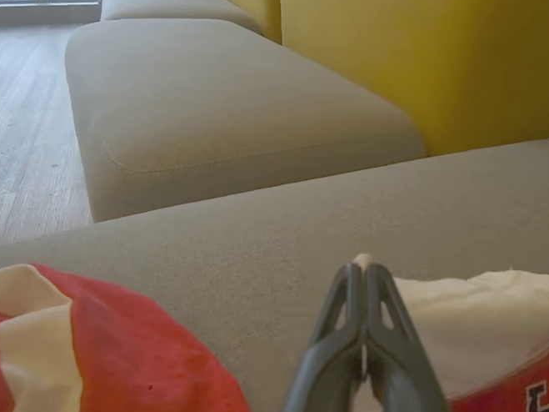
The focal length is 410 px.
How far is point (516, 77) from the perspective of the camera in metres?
0.695

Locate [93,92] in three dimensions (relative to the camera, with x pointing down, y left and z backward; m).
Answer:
(-0.216, 0.338, -0.882)

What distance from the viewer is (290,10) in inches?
58.85

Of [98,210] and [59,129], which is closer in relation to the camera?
[98,210]

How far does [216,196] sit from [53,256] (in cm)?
26.9

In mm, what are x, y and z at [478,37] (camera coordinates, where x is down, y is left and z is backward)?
(-296, -352, -676)

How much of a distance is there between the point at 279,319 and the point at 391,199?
0.200m

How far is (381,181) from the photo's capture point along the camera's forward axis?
1.513ft

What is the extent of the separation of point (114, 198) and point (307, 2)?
1002 millimetres

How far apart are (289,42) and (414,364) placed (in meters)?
1.601

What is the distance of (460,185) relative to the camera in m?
0.441

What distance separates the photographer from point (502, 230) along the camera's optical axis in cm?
35.5

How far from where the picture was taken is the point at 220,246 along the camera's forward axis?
1.198ft

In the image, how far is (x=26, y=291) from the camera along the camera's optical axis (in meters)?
0.255

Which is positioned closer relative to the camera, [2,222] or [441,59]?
[441,59]

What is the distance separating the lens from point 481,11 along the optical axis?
0.661 metres

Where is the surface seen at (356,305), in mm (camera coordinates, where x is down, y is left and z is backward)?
(21, -17, -85)

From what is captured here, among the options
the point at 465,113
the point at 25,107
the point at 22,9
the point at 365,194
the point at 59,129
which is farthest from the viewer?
the point at 22,9

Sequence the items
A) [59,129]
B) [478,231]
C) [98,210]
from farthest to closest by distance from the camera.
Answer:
[59,129] → [98,210] → [478,231]

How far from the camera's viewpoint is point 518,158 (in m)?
0.520

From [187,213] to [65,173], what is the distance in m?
1.060

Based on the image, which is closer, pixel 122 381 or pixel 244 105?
pixel 122 381

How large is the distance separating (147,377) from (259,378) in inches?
2.47
